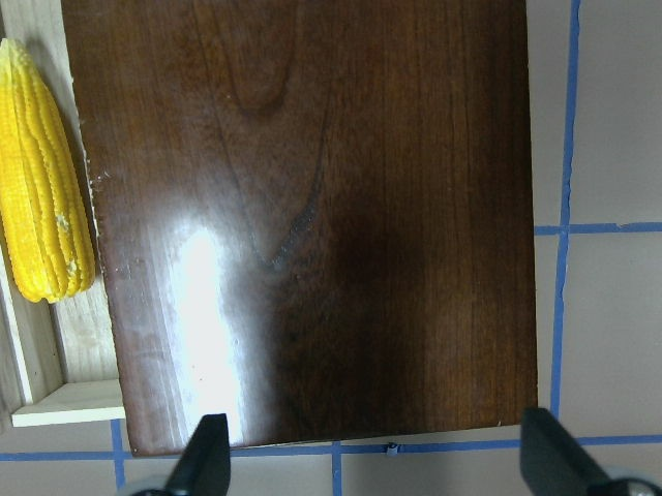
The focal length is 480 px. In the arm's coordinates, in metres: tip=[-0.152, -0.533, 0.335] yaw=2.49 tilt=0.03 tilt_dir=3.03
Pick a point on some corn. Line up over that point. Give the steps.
Corn: pixel (49, 243)
Where the gripper would land: (351, 321)
Gap right in the picture ~ -0.212 m
Gap up in the picture ~ 0.050 m
Picture right, in the arm's axes = (cos(yaw), sin(yaw)) = (cos(2.49), sin(2.49)) = (-0.795, 0.606)
Picture up, in the arm's axes = (-sin(yaw), cos(yaw)) = (-0.606, -0.795)
Move = gap right * picture right + gap up * picture up = -0.212 * (-0.795, 0.606) + 0.050 * (-0.606, -0.795) = (0.138, -0.168) m
New position = tip + move = (-0.152, -0.533) + (0.138, -0.168) = (-0.014, -0.701) m
Length of the move = sqrt(0.138**2 + (-0.168)**2) = 0.217 m
Lined up to begin with (within 0.02 m)? 0.217 >= 0.02, so no
